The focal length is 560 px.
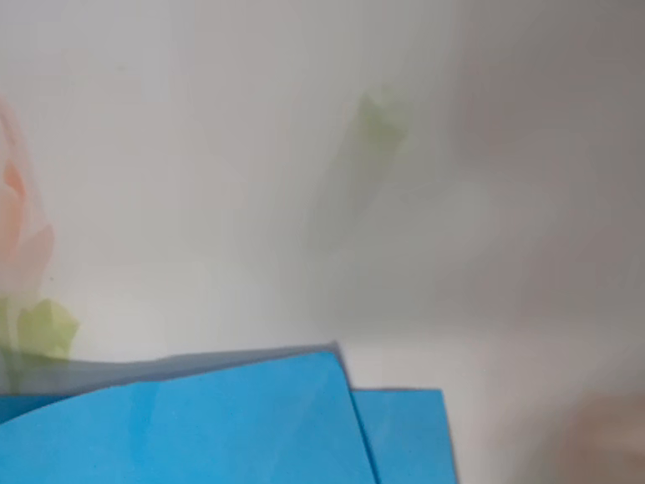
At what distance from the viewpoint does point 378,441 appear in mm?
116

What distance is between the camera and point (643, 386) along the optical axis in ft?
0.310

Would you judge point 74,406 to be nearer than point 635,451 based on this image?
No

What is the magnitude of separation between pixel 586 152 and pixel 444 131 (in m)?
0.021

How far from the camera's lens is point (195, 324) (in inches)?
4.92

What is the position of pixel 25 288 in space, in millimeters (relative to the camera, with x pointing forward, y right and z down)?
(142, -78, 12)

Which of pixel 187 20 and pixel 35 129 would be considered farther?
pixel 35 129

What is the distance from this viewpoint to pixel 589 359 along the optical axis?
96 millimetres

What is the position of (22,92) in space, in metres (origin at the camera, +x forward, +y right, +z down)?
(0.123, -0.067, -0.031)

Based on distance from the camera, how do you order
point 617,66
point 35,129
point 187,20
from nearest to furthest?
point 617,66, point 187,20, point 35,129

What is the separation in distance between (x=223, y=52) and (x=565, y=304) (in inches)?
2.83

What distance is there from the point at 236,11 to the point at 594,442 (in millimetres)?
95

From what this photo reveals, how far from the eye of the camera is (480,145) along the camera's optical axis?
0.092 metres

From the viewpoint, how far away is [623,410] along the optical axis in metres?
0.097

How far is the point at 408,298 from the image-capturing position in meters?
0.105

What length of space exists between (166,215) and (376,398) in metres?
0.057

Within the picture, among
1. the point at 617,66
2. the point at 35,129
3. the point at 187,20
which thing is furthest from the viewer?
the point at 35,129

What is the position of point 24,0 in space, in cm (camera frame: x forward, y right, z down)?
(11.5, -6.2, -4.6)

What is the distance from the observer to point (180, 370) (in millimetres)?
131

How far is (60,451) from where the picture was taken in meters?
0.150

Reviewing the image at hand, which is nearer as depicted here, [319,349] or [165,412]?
[319,349]

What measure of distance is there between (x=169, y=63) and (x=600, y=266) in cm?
8.3
